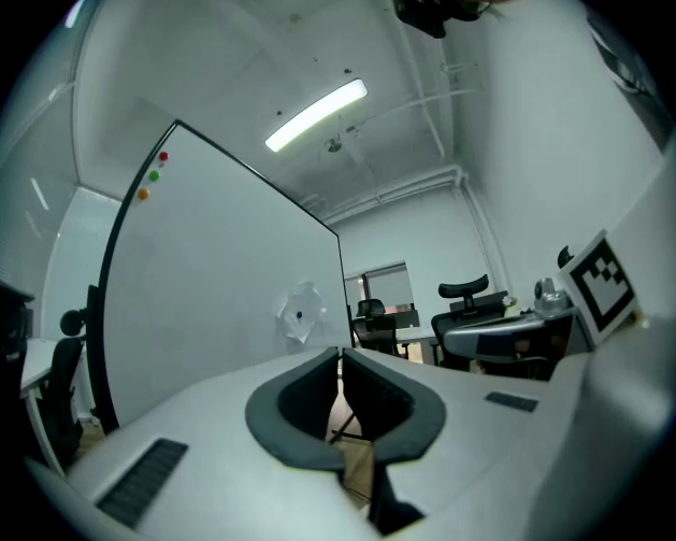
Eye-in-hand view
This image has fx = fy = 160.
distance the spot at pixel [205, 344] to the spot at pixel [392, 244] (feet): 9
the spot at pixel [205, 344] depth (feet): 1
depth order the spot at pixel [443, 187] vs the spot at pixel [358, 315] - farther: spot at pixel [443, 187]
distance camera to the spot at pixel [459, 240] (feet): 7
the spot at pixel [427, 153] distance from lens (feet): 7
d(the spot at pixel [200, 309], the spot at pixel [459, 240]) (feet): 9
